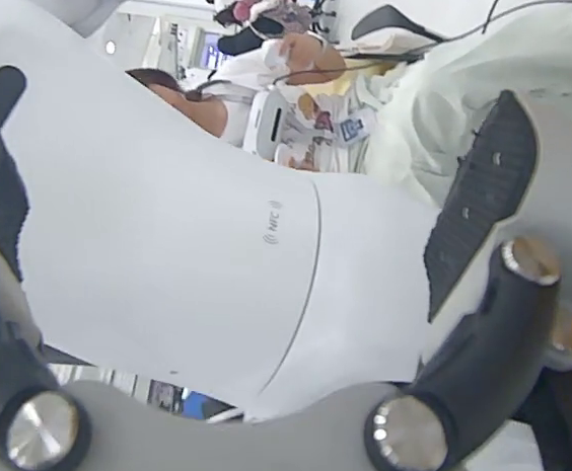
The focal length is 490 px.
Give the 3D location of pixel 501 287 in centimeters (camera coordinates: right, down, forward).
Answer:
(3.2, 0.7, 7.8)

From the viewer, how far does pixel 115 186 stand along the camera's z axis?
1.126 ft

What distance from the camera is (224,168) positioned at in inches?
15.78

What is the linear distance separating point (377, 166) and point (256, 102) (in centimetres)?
31.7

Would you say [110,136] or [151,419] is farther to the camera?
[110,136]

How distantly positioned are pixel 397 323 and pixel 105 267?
0.727 feet

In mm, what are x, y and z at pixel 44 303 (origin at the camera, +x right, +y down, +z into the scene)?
(-163, 46, 331)

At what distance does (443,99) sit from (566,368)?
77.2 cm

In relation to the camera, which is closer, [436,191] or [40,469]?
[40,469]

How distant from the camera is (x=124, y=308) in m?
0.357

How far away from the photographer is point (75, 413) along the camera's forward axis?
0.063m

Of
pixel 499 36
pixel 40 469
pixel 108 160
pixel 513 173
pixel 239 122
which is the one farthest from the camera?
pixel 239 122

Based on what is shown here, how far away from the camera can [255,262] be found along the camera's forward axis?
384 mm

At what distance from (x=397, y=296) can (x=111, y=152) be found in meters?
0.246

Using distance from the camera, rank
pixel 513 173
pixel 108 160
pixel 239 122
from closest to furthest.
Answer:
pixel 513 173 → pixel 108 160 → pixel 239 122

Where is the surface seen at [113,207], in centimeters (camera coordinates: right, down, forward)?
(-12.4, -1.9, 34.2)

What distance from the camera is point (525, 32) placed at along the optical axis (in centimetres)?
73.2

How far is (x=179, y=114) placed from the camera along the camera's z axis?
0.420 metres

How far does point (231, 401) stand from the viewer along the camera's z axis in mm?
431

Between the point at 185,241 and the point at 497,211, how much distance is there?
0.301 metres

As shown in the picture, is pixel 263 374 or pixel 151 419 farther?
pixel 263 374

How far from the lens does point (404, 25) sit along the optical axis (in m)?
1.020

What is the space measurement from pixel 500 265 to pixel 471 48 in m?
0.794
